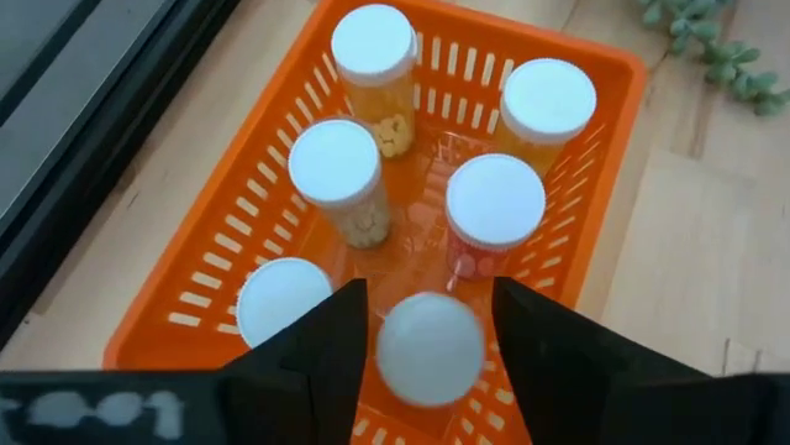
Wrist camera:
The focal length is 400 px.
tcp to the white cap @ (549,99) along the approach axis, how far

2.3 cm

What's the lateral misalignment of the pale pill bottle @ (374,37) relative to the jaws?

left by 1.8 cm

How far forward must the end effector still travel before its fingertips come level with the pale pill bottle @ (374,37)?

4.1 cm

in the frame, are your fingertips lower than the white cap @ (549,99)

yes

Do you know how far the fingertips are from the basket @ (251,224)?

7.3 cm

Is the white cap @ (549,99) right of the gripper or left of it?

right

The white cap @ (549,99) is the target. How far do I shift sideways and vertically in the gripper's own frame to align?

right by 3.3 cm, then up by 5.1 cm

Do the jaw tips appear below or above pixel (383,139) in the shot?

below

